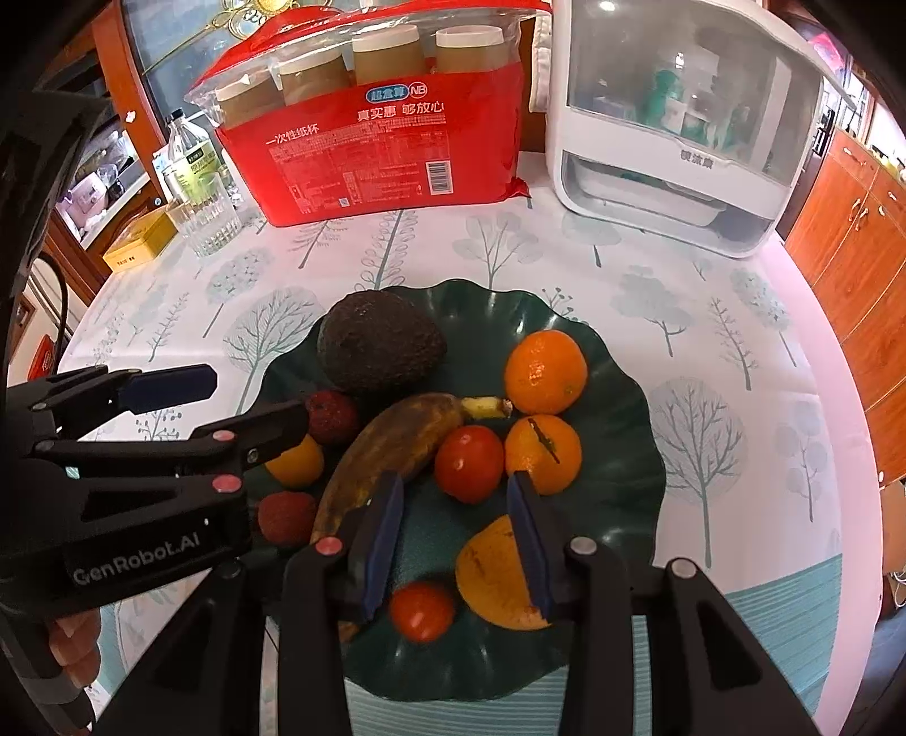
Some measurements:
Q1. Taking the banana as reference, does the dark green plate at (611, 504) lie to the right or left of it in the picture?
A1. right

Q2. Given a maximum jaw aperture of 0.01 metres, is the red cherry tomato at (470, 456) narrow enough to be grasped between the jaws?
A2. no

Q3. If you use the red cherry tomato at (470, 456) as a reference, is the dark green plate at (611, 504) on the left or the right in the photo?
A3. right

